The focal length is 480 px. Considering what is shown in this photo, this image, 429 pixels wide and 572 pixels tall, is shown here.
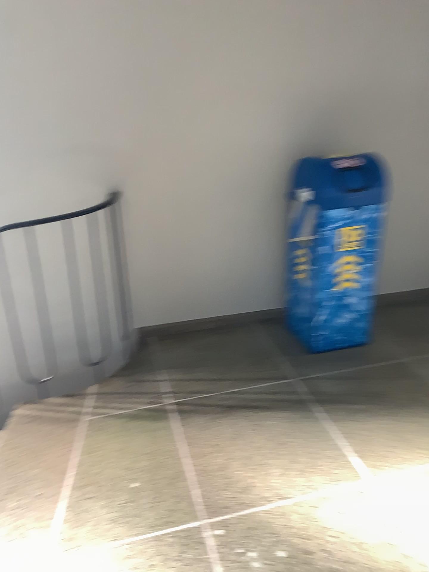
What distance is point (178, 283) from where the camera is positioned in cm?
292

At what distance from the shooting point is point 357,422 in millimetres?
2182

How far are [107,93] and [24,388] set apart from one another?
1.79m

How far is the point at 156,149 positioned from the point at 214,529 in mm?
1867

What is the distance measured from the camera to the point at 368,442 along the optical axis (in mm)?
2062

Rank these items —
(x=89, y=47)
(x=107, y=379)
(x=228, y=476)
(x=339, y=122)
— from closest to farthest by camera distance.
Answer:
(x=228, y=476) → (x=89, y=47) → (x=107, y=379) → (x=339, y=122)

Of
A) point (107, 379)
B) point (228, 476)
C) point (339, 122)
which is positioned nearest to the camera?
point (228, 476)

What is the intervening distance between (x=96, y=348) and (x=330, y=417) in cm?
148

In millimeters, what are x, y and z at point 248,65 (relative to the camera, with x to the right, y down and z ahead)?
(174, -1171, 2539)

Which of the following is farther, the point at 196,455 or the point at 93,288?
the point at 93,288

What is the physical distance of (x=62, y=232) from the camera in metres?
2.63

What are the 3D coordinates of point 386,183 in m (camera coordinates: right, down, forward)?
(1.06, -0.63, 2.95)

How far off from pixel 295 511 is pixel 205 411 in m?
0.68

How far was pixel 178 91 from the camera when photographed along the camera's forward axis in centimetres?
251

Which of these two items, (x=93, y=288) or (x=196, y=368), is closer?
(x=196, y=368)

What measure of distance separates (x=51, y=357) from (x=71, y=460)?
999 millimetres

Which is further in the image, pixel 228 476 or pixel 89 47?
pixel 89 47

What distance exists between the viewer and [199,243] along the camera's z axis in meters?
2.86

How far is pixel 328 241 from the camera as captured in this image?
2.48 m

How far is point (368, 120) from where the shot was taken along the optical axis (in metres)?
2.82

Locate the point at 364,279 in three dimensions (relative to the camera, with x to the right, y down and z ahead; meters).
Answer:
(0.83, -0.03, 2.66)

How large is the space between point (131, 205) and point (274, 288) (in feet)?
3.51

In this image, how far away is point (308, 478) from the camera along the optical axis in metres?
1.88
